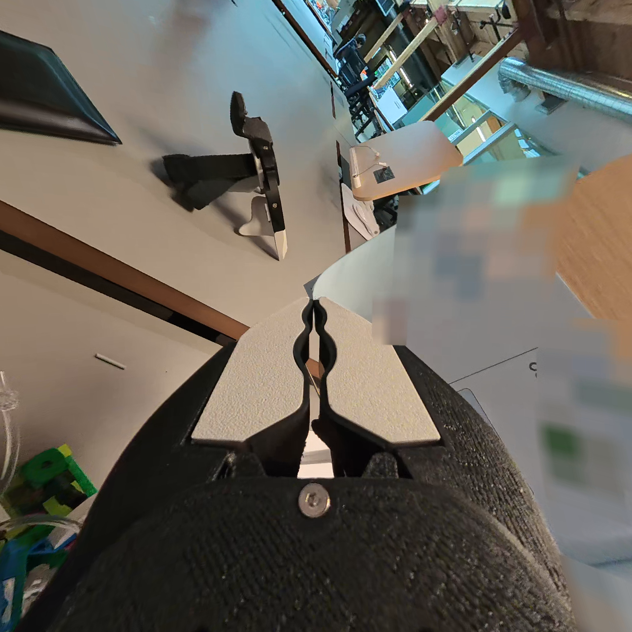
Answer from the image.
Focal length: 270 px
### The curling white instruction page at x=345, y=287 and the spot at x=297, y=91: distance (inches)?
46.3 inches.

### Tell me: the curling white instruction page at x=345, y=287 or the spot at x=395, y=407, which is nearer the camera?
The spot at x=395, y=407.

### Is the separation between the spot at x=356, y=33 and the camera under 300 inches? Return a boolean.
True

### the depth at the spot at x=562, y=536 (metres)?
0.124 metres.

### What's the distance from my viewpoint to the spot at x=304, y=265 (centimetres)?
43.8 centimetres.

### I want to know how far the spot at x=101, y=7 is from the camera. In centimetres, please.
37.8 centimetres.

